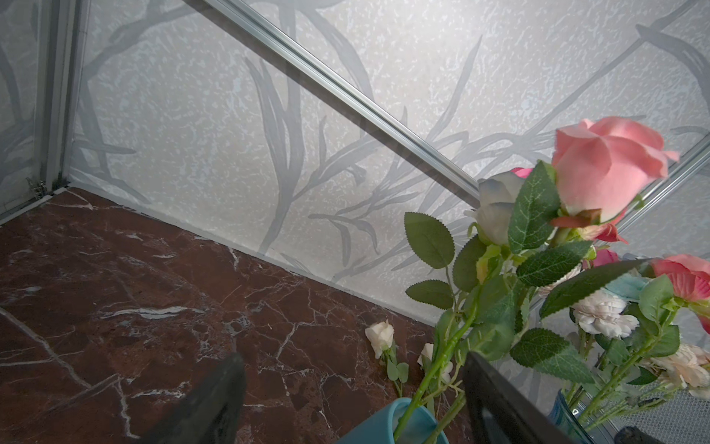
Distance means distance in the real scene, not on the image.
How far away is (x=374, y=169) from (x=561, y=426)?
0.529 meters

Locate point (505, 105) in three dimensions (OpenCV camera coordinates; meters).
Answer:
(0.315, -0.230, 0.535)

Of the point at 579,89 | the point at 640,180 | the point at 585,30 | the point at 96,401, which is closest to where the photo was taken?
the point at 640,180

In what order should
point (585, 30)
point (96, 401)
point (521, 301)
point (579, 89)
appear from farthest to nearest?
1. point (579, 89)
2. point (585, 30)
3. point (96, 401)
4. point (521, 301)

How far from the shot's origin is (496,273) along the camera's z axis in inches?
7.14

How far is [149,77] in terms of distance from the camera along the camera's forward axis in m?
0.424

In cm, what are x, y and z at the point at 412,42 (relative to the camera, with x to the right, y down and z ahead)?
(10.4, -30.1, 45.7)

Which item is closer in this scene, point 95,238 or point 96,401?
point 96,401

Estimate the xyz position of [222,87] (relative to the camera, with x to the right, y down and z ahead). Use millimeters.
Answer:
(-235, -222, 447)

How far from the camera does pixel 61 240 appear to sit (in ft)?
1.233

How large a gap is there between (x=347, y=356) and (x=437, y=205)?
0.388m

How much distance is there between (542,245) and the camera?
166 mm

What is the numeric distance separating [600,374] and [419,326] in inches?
15.99

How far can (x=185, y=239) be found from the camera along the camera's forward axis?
0.506 metres

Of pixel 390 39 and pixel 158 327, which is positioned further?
pixel 390 39

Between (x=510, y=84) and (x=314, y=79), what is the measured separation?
396mm

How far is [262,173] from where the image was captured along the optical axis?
533 mm

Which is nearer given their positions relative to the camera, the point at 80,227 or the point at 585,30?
the point at 80,227

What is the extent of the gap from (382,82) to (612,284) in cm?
49.0

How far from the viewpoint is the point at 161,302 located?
0.391 metres

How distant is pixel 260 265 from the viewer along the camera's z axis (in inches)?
22.33

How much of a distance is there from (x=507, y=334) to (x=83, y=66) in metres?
0.664

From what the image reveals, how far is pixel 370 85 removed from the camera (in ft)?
1.579
